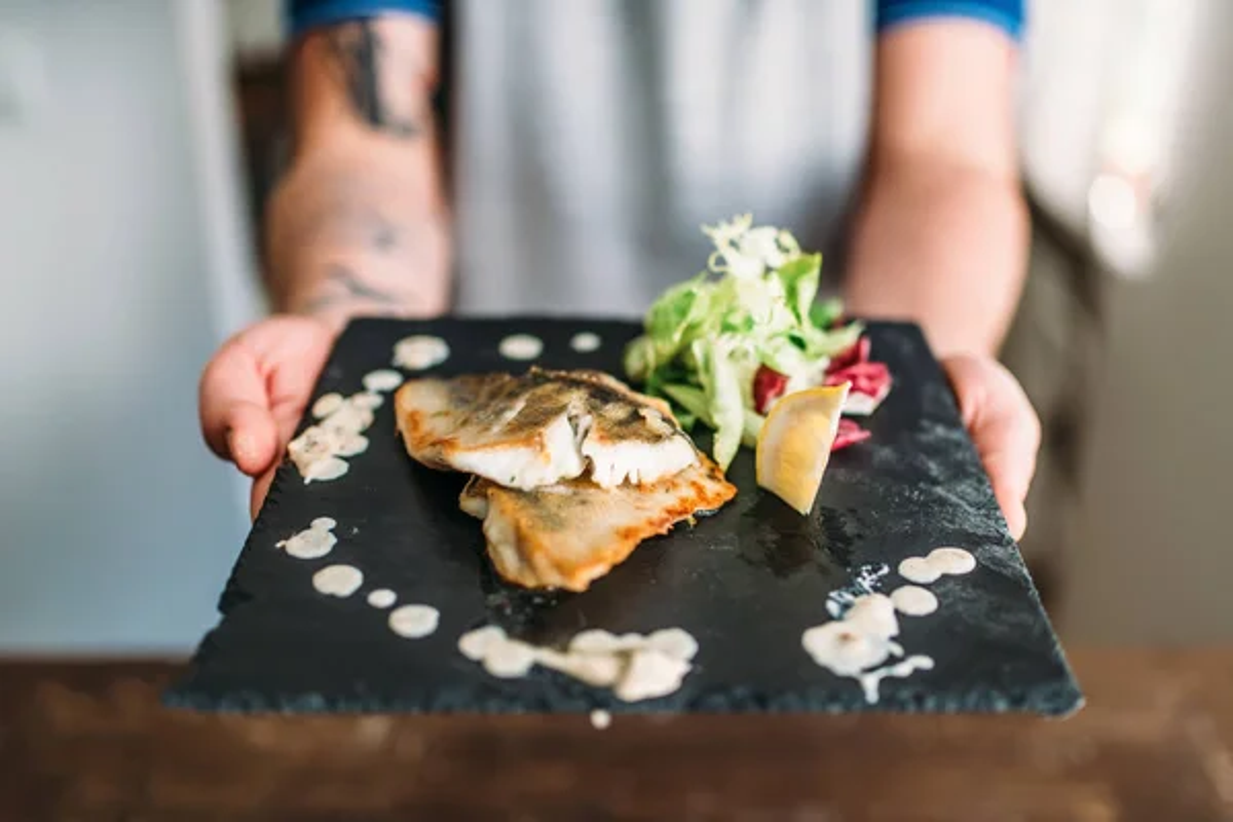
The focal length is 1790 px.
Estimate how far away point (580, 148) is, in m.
0.988
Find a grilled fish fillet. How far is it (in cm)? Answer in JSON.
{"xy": [541, 428], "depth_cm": 63.8}
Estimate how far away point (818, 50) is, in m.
0.964
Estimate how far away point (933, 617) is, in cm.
59.4
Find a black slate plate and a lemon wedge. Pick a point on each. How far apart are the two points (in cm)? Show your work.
Black slate plate: at (652, 590), depth ≈ 60.0 cm
Lemon wedge: at (800, 444), depth ≈ 64.1 cm
Difference across the image ≈ 7.2 cm
Depth difference = 64.1 - 60.0 = 4.1 cm
Total distance = √(difference across the image² + depth difference²) = √(7.2² + 4.1²) = 8.3 cm
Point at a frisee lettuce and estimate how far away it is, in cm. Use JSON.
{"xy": [738, 331], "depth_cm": 69.5}
